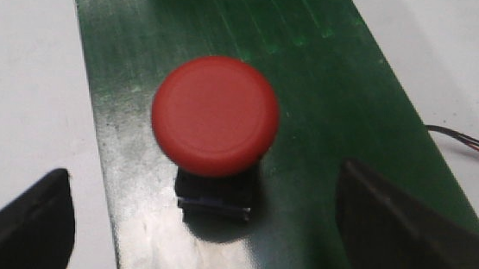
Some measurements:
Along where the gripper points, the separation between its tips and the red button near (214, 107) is 0.02 m.
